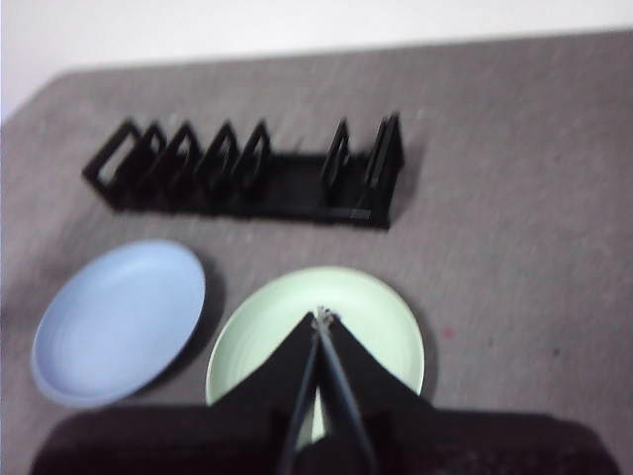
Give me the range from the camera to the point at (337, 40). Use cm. Looks like 78.7 cm.
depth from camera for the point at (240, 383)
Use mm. The depth is 88 mm.
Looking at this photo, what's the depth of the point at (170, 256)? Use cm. The depth is 53.8 cm.
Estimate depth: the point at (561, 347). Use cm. The depth is 38.4 cm.
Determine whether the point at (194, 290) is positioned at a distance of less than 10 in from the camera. no
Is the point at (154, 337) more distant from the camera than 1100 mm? no
